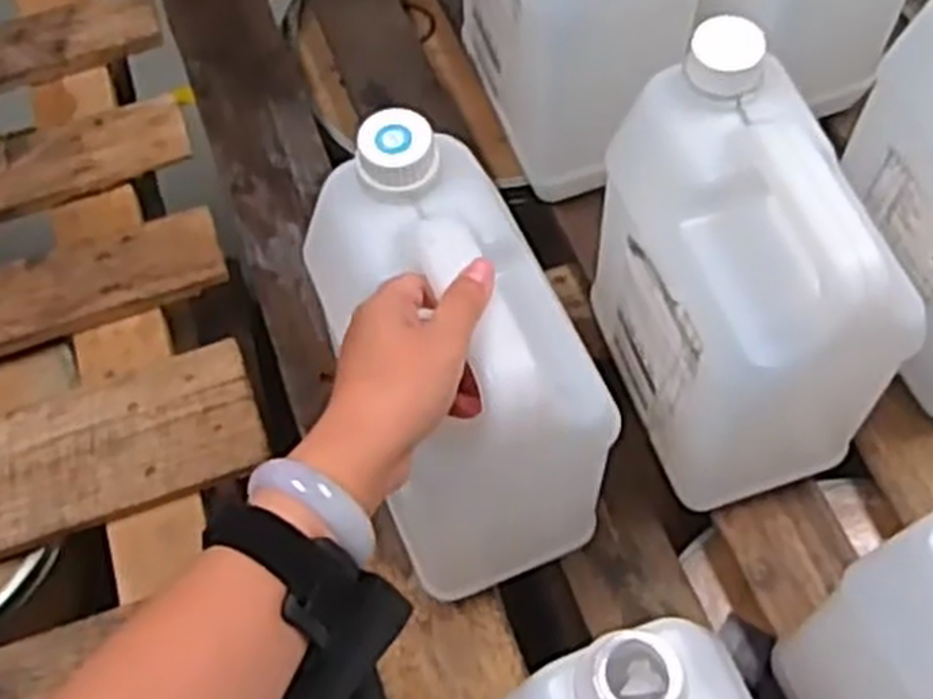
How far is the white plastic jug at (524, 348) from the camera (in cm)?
63.8
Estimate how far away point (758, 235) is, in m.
0.60
